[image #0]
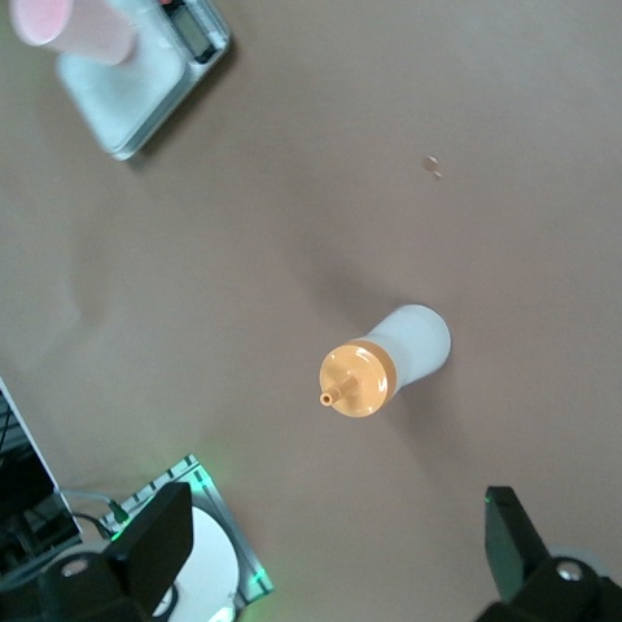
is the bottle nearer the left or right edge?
right
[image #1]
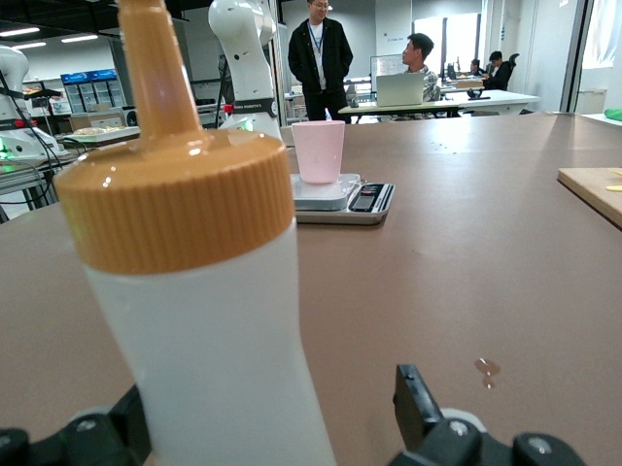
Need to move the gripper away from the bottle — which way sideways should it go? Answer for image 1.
right
